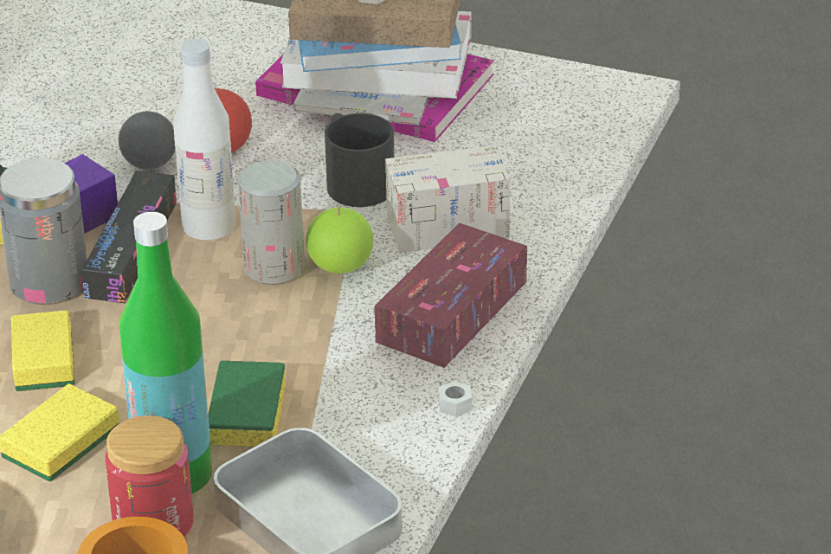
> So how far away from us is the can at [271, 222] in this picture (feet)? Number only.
9.0
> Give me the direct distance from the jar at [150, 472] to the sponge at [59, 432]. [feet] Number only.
0.6
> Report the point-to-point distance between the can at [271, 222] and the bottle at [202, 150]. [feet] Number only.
0.4
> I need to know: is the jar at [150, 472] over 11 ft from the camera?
no
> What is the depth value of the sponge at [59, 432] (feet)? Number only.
8.4
